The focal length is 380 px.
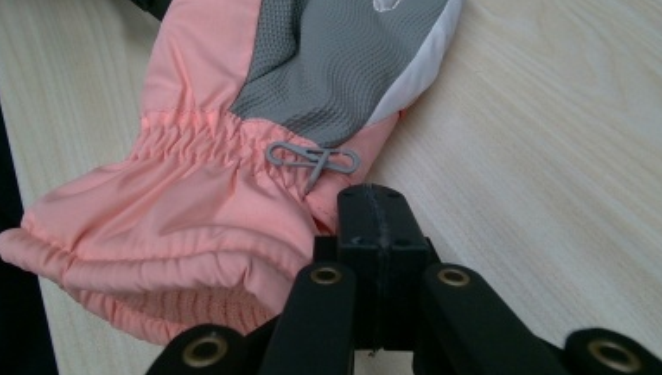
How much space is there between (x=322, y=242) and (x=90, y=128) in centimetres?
14.7

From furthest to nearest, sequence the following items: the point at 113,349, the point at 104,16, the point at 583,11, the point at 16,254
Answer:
the point at 104,16, the point at 583,11, the point at 113,349, the point at 16,254

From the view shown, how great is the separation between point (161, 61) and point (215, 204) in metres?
0.06

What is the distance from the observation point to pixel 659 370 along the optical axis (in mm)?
52

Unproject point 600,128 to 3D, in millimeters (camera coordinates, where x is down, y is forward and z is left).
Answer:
(-24, 151, -109)

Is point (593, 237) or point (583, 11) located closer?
point (593, 237)

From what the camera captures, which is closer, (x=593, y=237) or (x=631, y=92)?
(x=593, y=237)

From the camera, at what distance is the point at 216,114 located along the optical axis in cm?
11.5

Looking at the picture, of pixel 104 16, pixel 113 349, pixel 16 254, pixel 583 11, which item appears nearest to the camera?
pixel 16 254

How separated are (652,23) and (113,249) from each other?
23.2 centimetres

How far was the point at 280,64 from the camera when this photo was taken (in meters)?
0.13

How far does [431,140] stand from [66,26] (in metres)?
0.21

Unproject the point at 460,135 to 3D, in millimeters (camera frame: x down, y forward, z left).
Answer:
(-21, 155, -53)

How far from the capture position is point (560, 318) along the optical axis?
12.3 centimetres

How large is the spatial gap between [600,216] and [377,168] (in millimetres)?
83

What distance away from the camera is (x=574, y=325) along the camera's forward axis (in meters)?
0.12

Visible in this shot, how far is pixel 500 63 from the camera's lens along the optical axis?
0.17m

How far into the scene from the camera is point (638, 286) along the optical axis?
4.94 inches

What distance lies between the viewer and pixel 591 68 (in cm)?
16.3

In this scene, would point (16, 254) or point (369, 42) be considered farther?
point (369, 42)

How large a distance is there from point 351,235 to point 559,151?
0.11 metres

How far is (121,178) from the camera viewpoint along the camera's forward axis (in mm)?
102

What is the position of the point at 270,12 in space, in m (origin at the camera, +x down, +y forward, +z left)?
(-0.061, 0.130, 0.021)
